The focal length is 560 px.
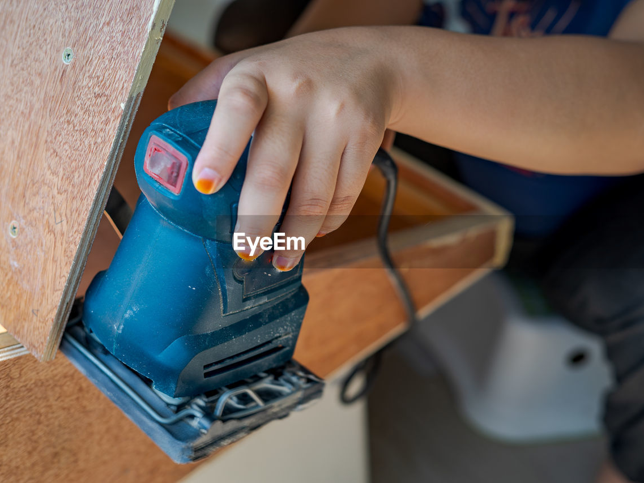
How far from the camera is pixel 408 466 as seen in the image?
1033mm

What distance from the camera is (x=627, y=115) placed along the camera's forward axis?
52 cm

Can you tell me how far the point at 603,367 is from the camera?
1.09 metres

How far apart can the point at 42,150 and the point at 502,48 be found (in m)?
0.37

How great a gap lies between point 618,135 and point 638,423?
1.63 feet

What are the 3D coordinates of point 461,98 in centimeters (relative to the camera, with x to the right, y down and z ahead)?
(11, -11, 44)

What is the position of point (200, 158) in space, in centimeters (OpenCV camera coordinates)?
(-7, -5, 31)

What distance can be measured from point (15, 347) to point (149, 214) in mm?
170

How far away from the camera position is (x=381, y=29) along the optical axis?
0.42 metres

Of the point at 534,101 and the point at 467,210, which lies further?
the point at 467,210

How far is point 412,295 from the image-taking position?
2.46ft

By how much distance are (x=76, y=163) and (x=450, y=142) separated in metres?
0.30

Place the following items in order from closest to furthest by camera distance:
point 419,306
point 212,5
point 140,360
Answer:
point 140,360, point 419,306, point 212,5

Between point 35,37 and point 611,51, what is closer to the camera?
point 35,37

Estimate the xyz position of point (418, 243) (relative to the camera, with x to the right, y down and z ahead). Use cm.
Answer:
(12, 0, 72)

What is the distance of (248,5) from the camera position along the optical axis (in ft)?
3.63

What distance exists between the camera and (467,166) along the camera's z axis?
1.03 metres

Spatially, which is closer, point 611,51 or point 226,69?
point 226,69

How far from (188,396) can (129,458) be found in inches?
7.8

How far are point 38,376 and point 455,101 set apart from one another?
390 mm

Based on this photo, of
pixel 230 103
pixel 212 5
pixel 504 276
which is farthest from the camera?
pixel 212 5

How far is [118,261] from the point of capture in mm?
389

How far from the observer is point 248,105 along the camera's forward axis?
313 mm
